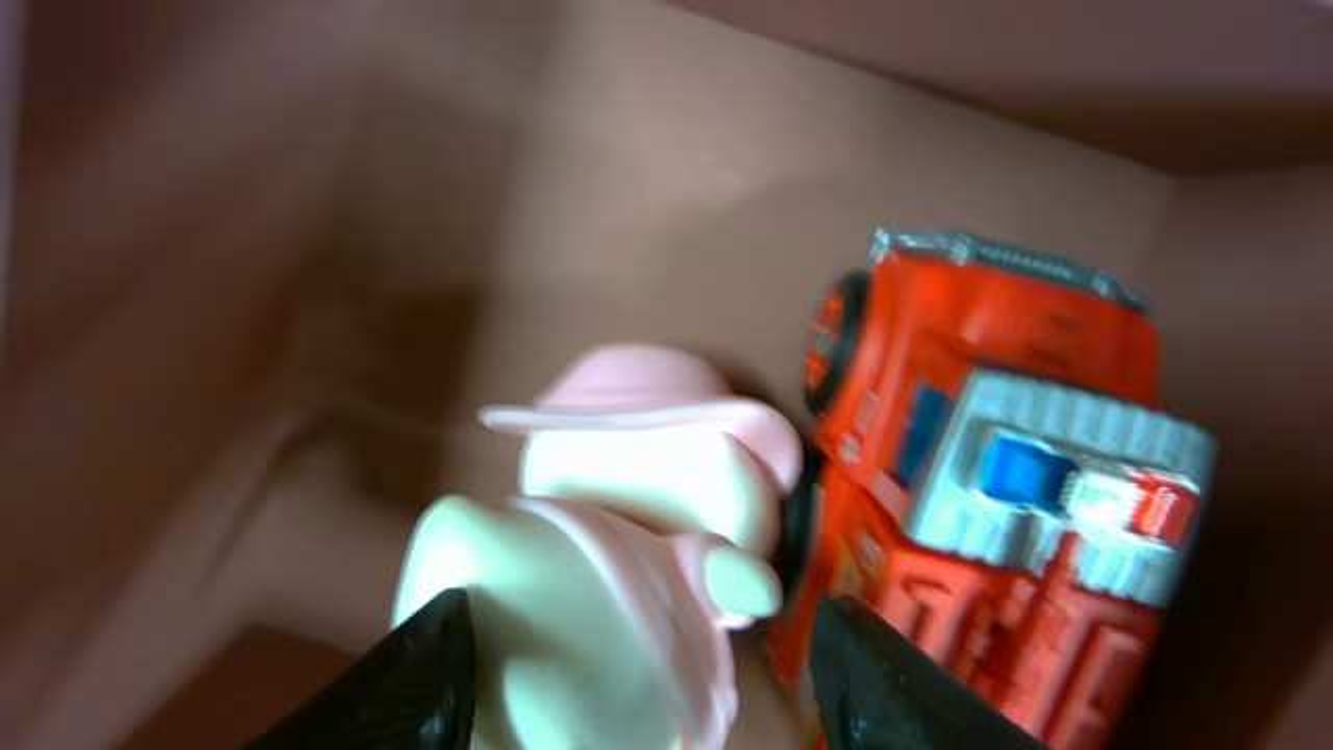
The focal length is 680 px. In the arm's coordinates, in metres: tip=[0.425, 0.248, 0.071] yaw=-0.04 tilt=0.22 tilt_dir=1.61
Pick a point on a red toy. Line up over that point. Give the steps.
Red toy: at (1015, 478)
Going straight down, the gripper lands at: (660, 584)
Gap right in the image ~ 0.051 m
Gap up in the image ~ 0.019 m
Image right, in the arm's axes = (cos(yaw), sin(yaw)) = (cos(-0.04), sin(-0.04)) = (0.999, -0.040)
Image up, in the arm's axes = (-sin(yaw), cos(yaw)) = (0.040, 0.999)
Move = gap right * image right + gap up * image up = 0.051 * (0.999, -0.040) + 0.019 * (0.040, 0.999) = (0.052, 0.017) m
Goal = tip + move = (0.425, 0.248) + (0.052, 0.017) = (0.477, 0.265) m
Length of the move = sqrt(0.052**2 + 0.017**2) = 0.055 m
Lined up before the move (within 0.02 m)? 0.055 >= 0.02, so no
